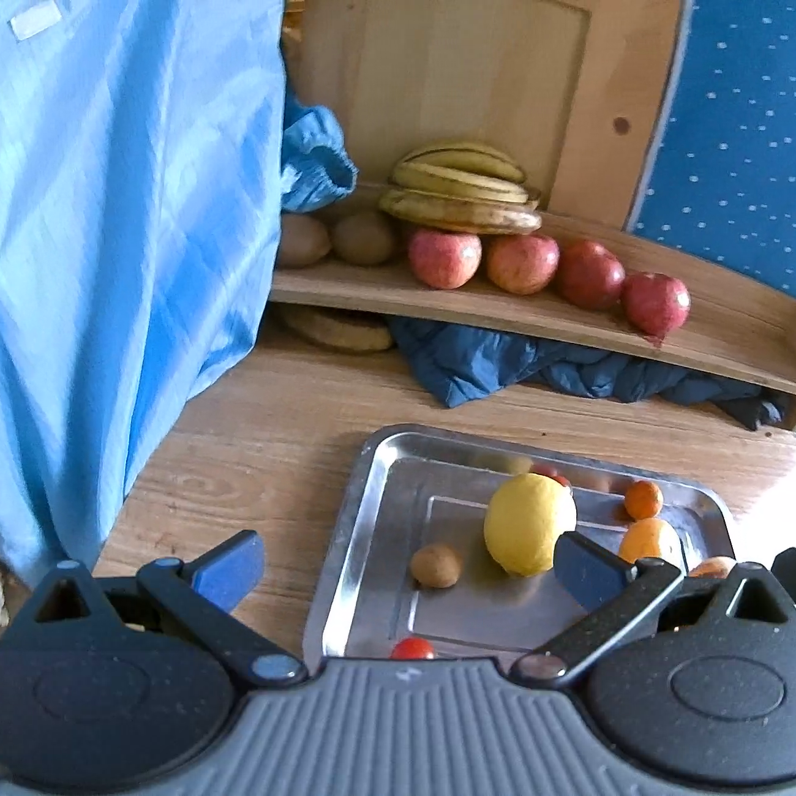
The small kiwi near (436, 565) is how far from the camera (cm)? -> Somewhere near 24.3 cm.
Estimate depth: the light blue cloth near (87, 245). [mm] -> Approximately 203 mm.
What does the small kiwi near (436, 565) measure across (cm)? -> It's about 3.0 cm across.
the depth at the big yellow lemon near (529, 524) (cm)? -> Its depth is about 24.0 cm.
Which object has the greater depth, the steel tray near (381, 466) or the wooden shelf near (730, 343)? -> That would be the wooden shelf.
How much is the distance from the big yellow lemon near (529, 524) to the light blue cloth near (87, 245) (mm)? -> About 305 mm, straight-line.
